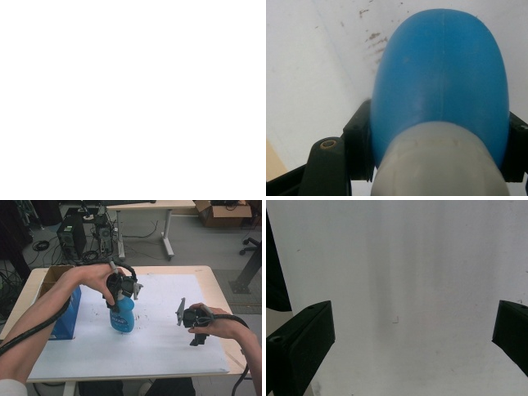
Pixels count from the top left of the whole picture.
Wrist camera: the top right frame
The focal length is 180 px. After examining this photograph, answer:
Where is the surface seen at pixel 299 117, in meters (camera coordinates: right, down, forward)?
(-0.167, 0.033, 0.318)

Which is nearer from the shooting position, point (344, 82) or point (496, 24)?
point (496, 24)

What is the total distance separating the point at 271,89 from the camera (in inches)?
12.27

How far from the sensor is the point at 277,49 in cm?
28.7

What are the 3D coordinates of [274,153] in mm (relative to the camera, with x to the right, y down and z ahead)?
(-232, 107, 356)

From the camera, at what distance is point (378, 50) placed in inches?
10.23

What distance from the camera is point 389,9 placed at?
241mm

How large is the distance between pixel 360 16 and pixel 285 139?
0.258 meters

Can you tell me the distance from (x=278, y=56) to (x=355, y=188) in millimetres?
266

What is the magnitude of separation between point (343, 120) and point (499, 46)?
0.862 feet

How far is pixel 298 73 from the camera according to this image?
294 mm

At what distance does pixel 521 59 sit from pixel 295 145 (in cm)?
39.5

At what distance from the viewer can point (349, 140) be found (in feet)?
0.245

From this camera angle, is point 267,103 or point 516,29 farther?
point 267,103

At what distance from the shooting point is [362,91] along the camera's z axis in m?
0.283

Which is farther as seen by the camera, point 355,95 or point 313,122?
point 313,122

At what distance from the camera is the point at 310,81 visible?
0.964ft
